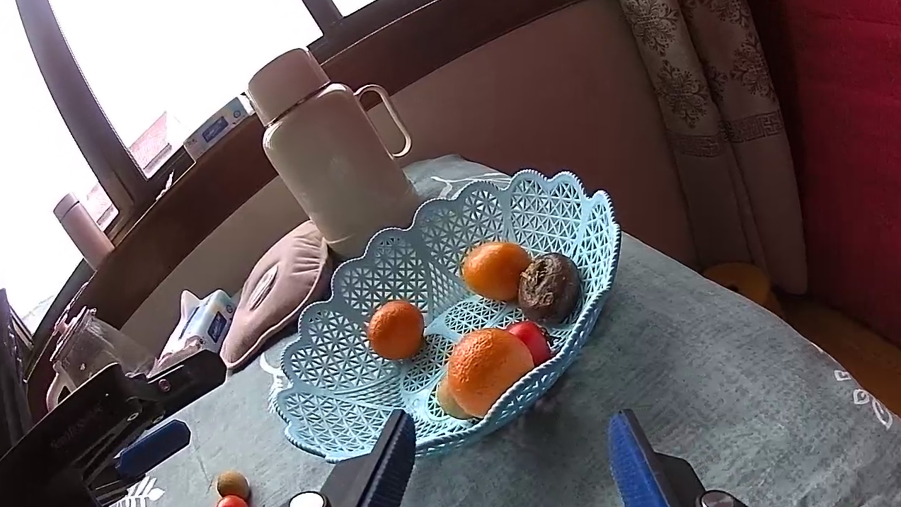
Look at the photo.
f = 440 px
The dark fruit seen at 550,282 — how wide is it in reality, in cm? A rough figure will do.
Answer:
4 cm.
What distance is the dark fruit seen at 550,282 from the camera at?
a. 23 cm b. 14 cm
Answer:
a.
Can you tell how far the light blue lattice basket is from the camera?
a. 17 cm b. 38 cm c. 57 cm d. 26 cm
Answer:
d.
